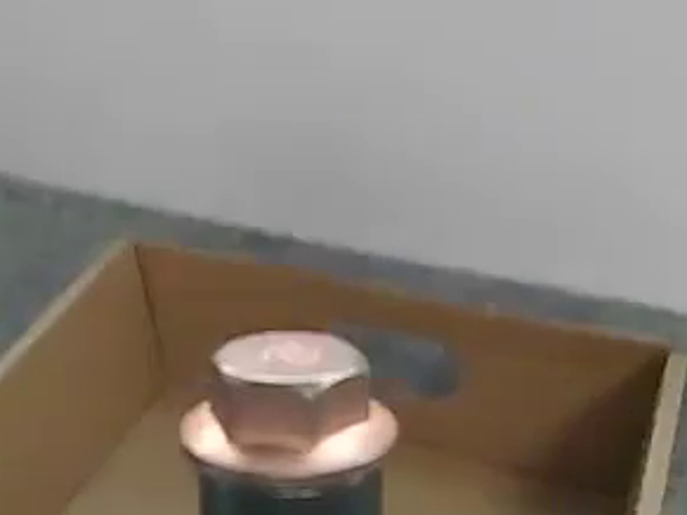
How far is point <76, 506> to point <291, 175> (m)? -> approx. 0.183 meters
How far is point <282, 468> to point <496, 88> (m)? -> approx. 0.333 meters
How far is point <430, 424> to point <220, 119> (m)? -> approx. 0.181 meters
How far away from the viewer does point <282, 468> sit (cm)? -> approx. 9.6 centimeters
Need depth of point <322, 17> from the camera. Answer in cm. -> approx. 42.9 centimeters
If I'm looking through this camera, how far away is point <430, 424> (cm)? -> approx. 37.6 centimeters
